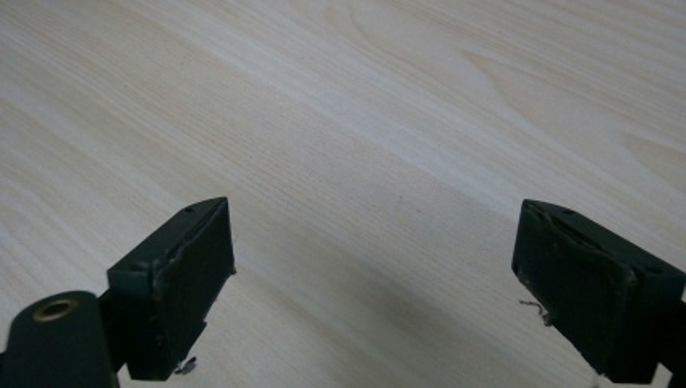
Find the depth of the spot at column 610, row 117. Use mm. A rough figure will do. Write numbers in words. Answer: one hundred sixty-eight millimetres
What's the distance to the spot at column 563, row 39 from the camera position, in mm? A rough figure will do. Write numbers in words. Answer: one hundred eighty-two millimetres
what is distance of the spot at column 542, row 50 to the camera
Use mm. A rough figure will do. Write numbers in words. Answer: one hundred eighty-one millimetres
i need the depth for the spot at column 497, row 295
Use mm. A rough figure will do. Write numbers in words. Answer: one hundred forty-seven millimetres
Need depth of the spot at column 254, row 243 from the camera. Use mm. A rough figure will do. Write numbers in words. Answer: one hundred fifty-nine millimetres
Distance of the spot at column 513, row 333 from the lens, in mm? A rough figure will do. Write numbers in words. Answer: one hundred forty-three millimetres
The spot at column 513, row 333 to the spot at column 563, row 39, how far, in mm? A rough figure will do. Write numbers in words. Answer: one hundred fifty-one millimetres
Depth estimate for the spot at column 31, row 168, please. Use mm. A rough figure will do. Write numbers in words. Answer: one hundred seventy-six millimetres
